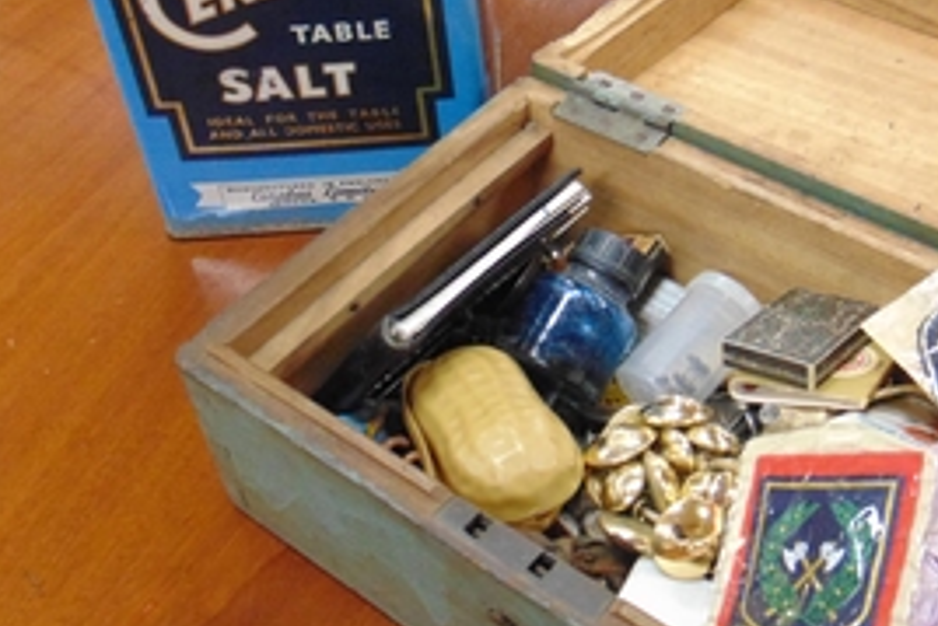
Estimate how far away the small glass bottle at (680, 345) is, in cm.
63.2
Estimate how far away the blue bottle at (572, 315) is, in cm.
60.8
